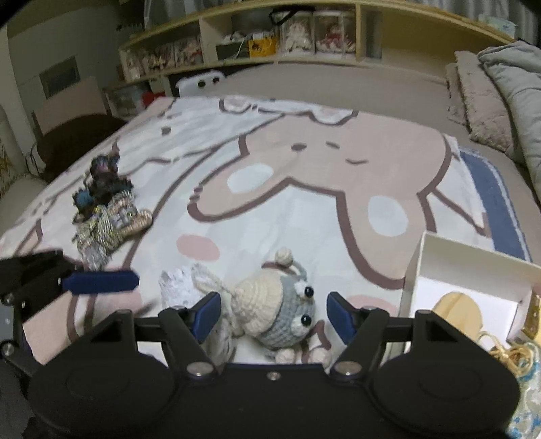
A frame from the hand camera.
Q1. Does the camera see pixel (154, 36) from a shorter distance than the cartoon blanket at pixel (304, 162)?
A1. no

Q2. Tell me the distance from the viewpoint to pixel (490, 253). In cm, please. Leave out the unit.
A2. 15

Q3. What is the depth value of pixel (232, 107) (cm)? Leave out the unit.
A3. 48

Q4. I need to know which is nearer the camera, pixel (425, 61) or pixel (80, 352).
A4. pixel (80, 352)

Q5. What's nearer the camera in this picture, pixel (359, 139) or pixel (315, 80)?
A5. pixel (359, 139)

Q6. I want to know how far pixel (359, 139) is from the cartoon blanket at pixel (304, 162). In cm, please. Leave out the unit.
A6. 11

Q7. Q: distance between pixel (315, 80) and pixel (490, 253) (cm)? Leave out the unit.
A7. 68

